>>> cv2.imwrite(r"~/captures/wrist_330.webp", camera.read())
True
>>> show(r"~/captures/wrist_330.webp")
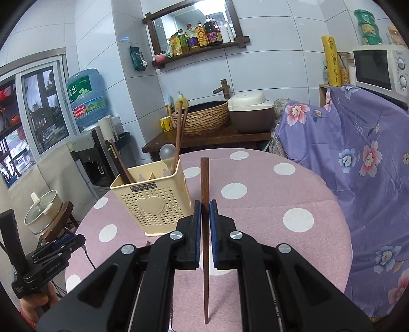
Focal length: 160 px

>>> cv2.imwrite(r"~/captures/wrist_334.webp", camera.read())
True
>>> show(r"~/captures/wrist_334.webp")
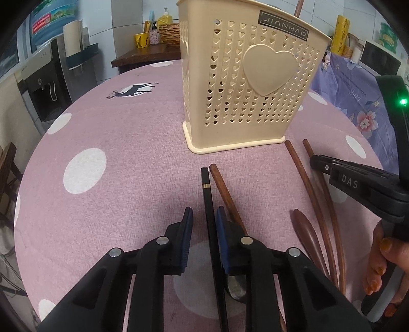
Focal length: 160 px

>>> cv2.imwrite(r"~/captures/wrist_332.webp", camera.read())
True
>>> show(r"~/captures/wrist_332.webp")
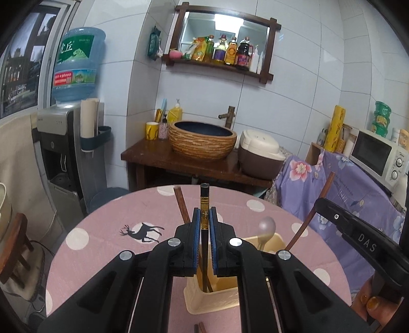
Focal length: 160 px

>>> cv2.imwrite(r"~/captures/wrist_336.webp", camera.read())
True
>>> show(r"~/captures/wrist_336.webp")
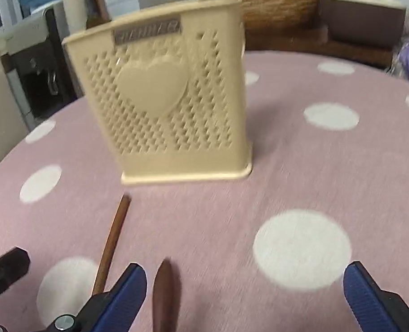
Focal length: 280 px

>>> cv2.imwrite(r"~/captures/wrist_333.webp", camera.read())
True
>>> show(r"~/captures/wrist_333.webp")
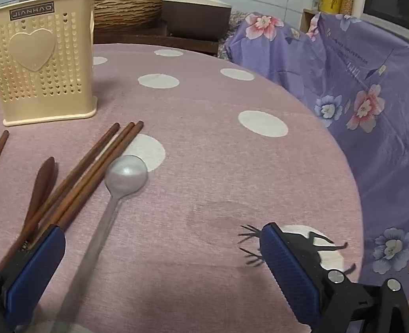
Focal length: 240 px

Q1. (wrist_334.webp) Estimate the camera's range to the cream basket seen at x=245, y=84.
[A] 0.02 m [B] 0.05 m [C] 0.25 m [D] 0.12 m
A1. D

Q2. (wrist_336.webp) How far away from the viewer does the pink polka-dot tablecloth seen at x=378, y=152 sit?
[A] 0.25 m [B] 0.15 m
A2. A

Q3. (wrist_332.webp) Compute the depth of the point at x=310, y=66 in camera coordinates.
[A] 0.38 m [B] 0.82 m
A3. B

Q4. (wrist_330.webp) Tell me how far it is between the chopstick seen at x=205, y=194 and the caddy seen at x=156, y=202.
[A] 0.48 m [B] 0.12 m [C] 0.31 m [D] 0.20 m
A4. D

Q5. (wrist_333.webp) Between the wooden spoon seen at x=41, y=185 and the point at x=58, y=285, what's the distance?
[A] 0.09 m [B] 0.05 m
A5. A

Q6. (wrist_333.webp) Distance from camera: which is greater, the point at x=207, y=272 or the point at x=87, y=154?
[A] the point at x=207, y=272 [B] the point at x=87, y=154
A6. B

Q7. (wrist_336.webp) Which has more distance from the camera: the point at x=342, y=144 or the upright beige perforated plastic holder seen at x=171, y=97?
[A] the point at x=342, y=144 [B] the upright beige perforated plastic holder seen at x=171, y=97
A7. A

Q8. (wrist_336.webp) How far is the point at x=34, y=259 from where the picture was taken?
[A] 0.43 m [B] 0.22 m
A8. B

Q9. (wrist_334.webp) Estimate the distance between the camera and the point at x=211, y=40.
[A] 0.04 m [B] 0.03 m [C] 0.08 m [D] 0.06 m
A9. C

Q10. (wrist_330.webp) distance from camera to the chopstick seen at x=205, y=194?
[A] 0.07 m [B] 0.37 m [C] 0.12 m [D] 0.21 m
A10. C

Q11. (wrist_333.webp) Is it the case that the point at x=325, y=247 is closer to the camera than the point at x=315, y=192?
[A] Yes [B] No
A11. A

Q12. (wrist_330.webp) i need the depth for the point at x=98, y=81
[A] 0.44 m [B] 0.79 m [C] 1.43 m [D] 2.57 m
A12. B

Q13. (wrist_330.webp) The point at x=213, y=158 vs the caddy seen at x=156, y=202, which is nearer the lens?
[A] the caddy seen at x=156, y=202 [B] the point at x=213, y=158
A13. A

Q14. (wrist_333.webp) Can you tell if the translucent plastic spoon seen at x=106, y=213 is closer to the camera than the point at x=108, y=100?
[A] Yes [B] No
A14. A

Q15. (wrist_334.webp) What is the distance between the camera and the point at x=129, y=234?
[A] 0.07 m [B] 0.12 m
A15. B

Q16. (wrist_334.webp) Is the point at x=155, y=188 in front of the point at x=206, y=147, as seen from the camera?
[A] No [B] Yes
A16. B

